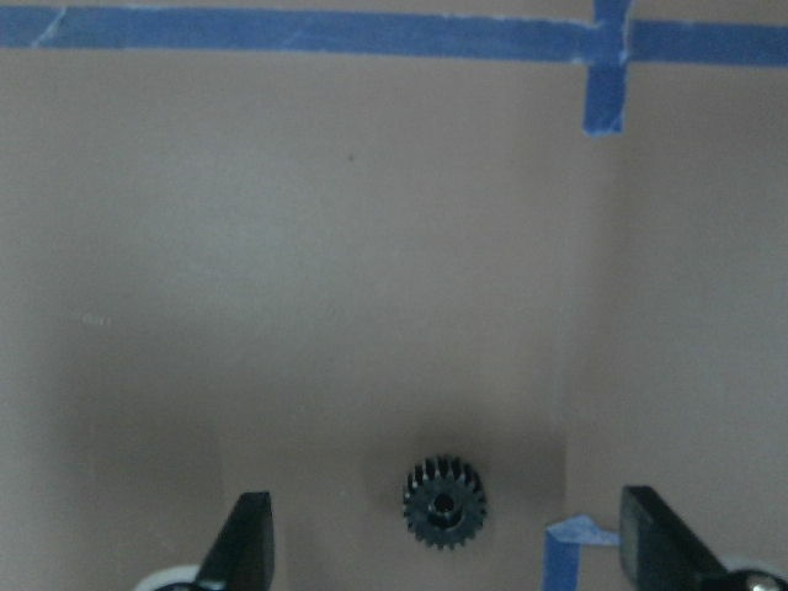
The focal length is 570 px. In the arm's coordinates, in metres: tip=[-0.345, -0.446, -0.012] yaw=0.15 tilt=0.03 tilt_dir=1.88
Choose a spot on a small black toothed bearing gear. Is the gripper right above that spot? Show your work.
Small black toothed bearing gear: pixel (445, 499)
Spot straight below the gripper: (441, 502)
Gap right in the picture ≈ 0.001 m
Gap up in the picture ≈ 0.005 m
Picture right, in the arm's axes = (cos(yaw), sin(yaw)) = (cos(0.15), sin(0.15)) = (0.989, 0.149)
Picture up, in the arm's axes = (-sin(yaw), cos(yaw)) = (-0.149, 0.989)
Move = gap right × picture right + gap up × picture up = 0.001 × (0.989, 0.149) + 0.005 × (-0.149, 0.989) = (0.000, 0.005) m
Target = tip + move = (-0.345, -0.446) + (0.000, 0.005) = (-0.345, -0.441) m
Distance to move = √(0.000² + 0.005²) = 0.005 m
Lined up (within 0.02 m)? 0.005 < 0.02, so yes
